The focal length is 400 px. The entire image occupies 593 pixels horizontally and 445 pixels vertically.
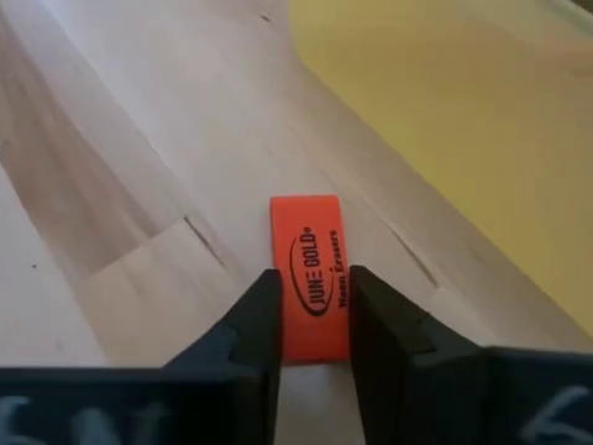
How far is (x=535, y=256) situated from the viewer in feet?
0.365

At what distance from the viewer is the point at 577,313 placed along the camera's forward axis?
10.6cm

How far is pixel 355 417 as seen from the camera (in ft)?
0.302

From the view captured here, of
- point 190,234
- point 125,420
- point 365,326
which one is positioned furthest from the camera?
point 190,234

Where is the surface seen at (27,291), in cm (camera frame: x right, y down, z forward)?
(-6.9, 1.8, 9.8)

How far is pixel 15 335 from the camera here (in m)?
0.093

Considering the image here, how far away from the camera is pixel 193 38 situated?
13.6cm

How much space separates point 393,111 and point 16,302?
4.70 inches

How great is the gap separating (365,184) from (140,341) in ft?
0.240

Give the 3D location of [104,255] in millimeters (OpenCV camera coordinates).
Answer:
(-51, 9, 103)

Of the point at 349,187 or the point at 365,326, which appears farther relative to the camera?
the point at 349,187

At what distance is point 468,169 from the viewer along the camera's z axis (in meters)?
0.121

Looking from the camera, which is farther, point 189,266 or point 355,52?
point 355,52

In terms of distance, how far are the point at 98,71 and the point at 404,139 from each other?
0.101 m

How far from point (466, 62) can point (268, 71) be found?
0.214ft

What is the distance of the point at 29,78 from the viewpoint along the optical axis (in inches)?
4.93

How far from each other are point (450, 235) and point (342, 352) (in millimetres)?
44

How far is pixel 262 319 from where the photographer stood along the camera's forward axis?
2.97 inches

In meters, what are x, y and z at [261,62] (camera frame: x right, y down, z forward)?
(-0.012, -0.053, 0.133)

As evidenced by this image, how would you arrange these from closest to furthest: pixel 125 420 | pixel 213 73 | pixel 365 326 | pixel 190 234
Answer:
pixel 125 420, pixel 365 326, pixel 190 234, pixel 213 73

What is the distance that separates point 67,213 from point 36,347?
3.6 centimetres

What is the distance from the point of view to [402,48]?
13.9cm

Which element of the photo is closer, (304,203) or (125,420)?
(125,420)
